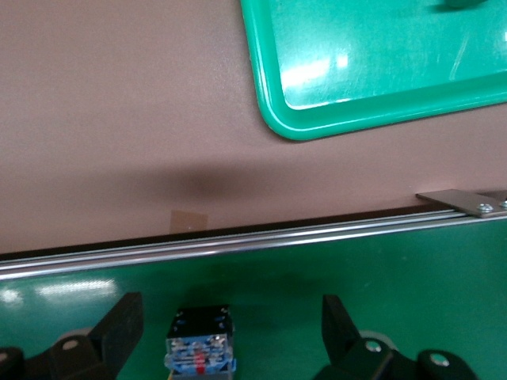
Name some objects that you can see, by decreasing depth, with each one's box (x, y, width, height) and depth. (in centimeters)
green plastic tray: [242, 0, 265, 140]; 22.7 cm
metal bracket: [416, 189, 91, 29]; 19.5 cm

